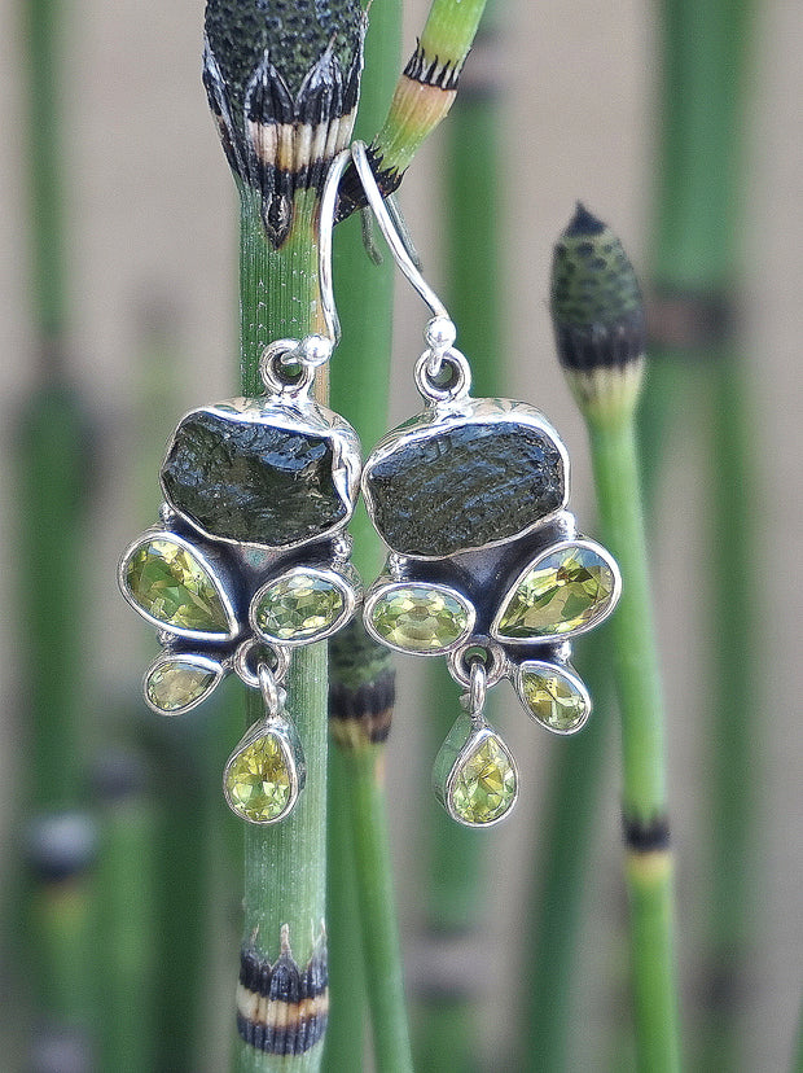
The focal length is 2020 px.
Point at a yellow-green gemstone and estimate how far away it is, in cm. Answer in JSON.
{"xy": [560, 595], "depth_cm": 14.5}
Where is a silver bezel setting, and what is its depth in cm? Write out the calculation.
Location: (460, 420)
Edge pixels: (364, 467), (561, 441)
Span in the image = √((561 - 364)² + (467 - 441)²) = 199 px
Physical span ≈ 1.4 cm
Depth = focal length · physical span / span in the image = 2020 · 1.4 / 199 = 14.2 cm
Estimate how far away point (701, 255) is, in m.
0.197
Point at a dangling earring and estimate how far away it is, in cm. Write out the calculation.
Location: (482, 557)
Edge pixels: (358, 143), (508, 811)
Span in the image = √((508 - 358)² + (811 - 143)²) = 685 px
Physical span ≈ 4.9 cm
Depth = focal length · physical span / span in the image = 2020 · 4.9 / 685 = 14.4 cm
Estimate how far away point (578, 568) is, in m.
0.145
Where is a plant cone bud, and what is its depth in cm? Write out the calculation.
Location: (599, 319)
Edge pixels: (580, 205), (611, 417)
Span in the image = √((611 - 580)² + (417 - 205)²) = 214 px
Physical span ≈ 1.6 cm
Depth = focal length · physical span / span in the image = 2020 · 1.6 / 214 = 15.1 cm
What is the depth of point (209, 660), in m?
0.146
